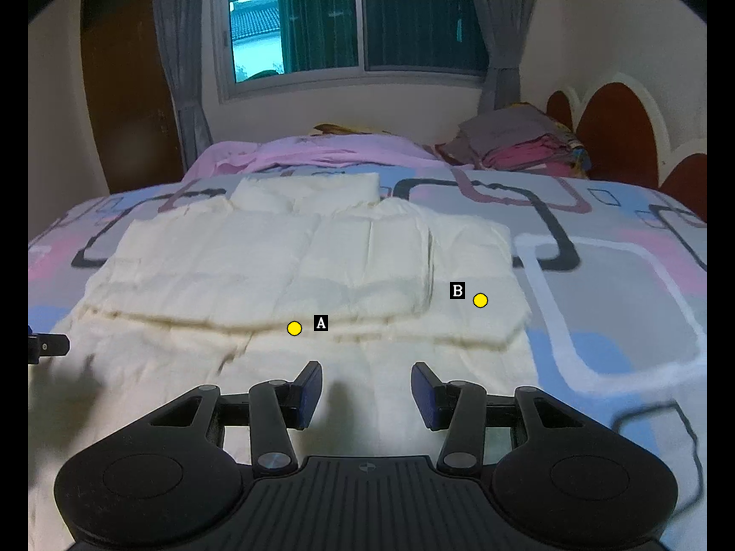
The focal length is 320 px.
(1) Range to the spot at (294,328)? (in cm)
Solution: 23.5 cm
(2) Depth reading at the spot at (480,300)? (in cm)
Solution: 23.6 cm
